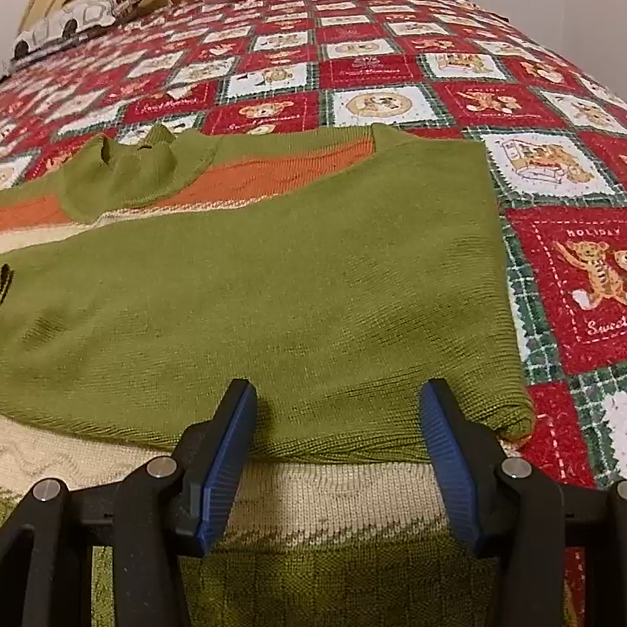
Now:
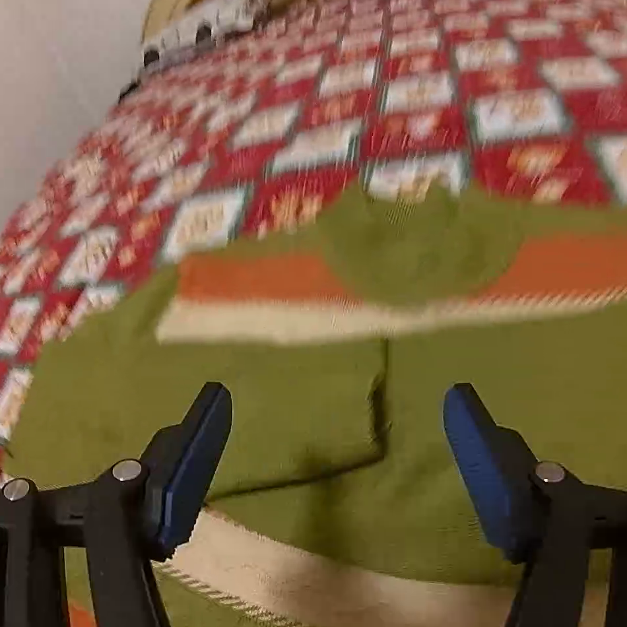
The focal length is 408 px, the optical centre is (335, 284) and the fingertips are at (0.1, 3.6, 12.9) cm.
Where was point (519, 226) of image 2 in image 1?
[212, 150]
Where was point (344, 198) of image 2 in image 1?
[87, 147]
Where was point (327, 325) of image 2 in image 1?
[40, 236]
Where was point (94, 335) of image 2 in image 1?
out of view
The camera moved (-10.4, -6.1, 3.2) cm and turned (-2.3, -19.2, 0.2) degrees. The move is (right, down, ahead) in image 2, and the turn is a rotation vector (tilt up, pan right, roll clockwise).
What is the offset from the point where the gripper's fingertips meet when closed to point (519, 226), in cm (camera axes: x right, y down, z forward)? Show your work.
Match in image 1: (212, 150)
Lens distortion: too large to triangulate
Depth ~ 22.1 cm
Right of the camera ~ 10.8 cm
Down from the camera ~ -3.5 cm
Offset = (right, down, depth) - fingertips = (10.8, -3.5, 22.1) - (0.1, 3.6, 12.9) = (10.7, -7.1, 9.2) cm
Is that point where the fingertips would close? no
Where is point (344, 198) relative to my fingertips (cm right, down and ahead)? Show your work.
Match in image 1: (87, 147)
Lens distortion: too large to triangulate
Depth ~ 27.6 cm
Right of the camera = (x - centre x) * depth / focal length = (344 - 335) * 27.6 / 408 = 0.6 cm
Down from the camera = (y - centre y) * depth / focal length = (198 - 284) * 27.6 / 408 = -5.8 cm
Offset = (right, down, depth) - fingertips = (0.6, -5.8, 27.6) - (0.1, 3.6, 12.9) = (0.5, -9.4, 14.7) cm
Is that point where the fingertips would close? no
